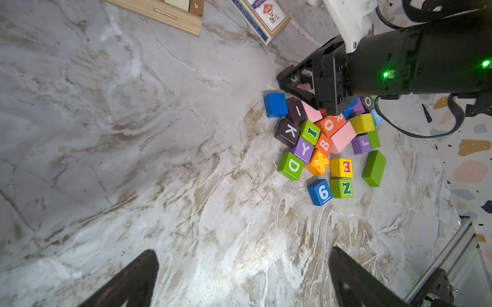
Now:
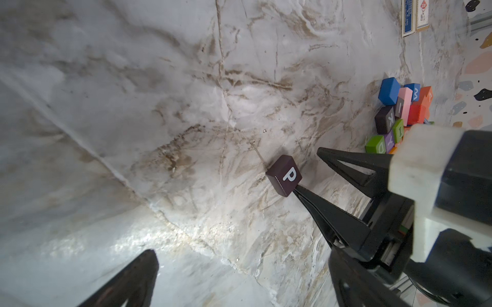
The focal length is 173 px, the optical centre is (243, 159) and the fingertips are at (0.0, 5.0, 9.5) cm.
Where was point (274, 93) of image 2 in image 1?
[116, 215]
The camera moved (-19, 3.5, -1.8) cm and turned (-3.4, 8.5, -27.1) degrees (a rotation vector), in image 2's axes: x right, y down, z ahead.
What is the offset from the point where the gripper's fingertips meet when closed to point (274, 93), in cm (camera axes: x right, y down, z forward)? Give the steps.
Match in image 1: (116, 215)
Lens distortion: small
With the camera's turn undone = (116, 215) rotated by (3.4, -8.5, 27.1) degrees = (62, 133)
Shift in x = 62 - 274 = -212 px
Pixels from centre = 62 - 243 = -181 px
Depth = (focal length · move right - pixels from centre · move ahead) / shift = (173 · (-19) - (-181) · (-1.8)) / (-212) = (-3287 - 325.8) / (-212) = -3612.8 / (-212) = 17.0 cm
Right of the camera ≈ 3.0 cm
Down from the camera ≈ -6.1 cm
Offset = (right, down, depth) - fingertips = (3.0, -6.1, 17.0) - (0.0, 5.0, 9.5) = (3.0, -11.1, 7.5) cm
Between the fingers? no
